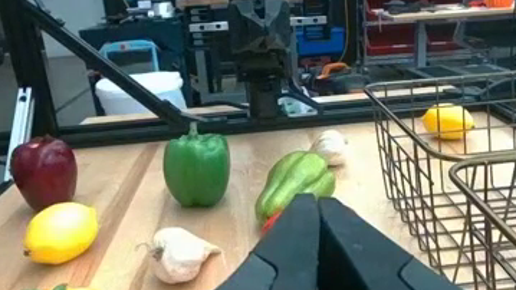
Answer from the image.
With the picture turned half a revolution, where would the lemon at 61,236 lie relative to the gripper, right or left? Format: JSON
Answer:
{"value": "right"}
If a right-to-left scan line sweeps across the photo, does it pass the gripper after or before the lemon? Format: JSON
Answer:
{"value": "before"}
With pixel x growing to the right, is the green pepper at 197,165's x-coordinate larger or smaller than the gripper's in the camera image? Format: JSON
Answer:
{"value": "smaller"}
